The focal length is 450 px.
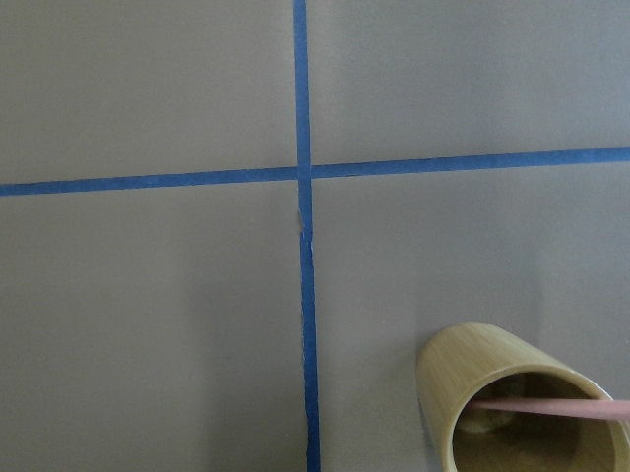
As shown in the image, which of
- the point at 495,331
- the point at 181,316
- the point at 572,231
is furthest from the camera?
the point at 181,316

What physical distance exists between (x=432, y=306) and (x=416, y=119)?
138mm

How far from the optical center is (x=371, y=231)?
13.30 inches

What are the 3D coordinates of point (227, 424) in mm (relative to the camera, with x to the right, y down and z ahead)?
(-67, 145, 346)

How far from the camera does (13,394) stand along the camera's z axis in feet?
1.204

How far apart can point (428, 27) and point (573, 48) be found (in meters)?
0.104

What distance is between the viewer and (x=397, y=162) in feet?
1.106

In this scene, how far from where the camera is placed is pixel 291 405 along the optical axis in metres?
0.341

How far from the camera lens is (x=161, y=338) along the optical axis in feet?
1.161

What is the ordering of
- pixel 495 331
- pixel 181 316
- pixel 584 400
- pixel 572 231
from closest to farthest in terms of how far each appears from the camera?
pixel 584 400, pixel 495 331, pixel 572 231, pixel 181 316

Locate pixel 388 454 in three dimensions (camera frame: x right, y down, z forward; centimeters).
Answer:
(5.3, 16.1, 33.2)

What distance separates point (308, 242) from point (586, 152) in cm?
20.8

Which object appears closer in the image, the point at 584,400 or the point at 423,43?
the point at 584,400

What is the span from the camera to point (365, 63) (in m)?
0.342

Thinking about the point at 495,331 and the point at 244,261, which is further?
the point at 244,261

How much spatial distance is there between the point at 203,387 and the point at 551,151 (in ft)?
1.021

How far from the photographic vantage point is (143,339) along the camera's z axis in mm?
356

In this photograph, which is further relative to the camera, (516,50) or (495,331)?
(516,50)

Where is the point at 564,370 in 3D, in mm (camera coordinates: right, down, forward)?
(109, 60, 199)

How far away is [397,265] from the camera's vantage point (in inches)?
13.19

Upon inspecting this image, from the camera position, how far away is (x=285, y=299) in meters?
0.344

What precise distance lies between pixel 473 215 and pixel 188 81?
24.1cm

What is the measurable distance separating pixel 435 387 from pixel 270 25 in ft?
0.935
